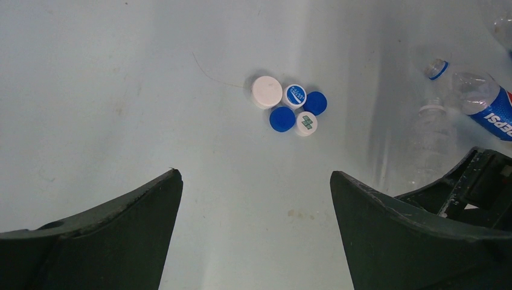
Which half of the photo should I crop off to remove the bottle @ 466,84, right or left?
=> Right.
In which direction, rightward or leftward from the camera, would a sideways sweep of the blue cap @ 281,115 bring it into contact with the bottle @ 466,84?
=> Rightward.
